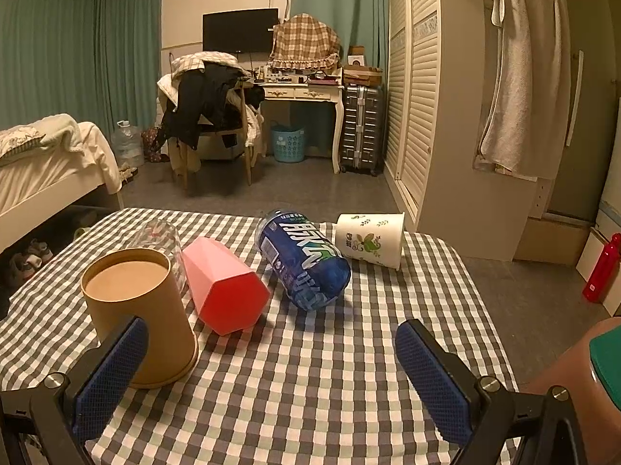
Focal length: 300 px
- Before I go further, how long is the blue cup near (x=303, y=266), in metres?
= 0.117
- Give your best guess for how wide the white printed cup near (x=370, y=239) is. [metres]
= 0.057
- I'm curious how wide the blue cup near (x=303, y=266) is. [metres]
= 0.062
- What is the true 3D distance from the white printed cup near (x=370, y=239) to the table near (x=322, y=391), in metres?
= 0.184
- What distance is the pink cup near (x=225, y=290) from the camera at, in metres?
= 0.242
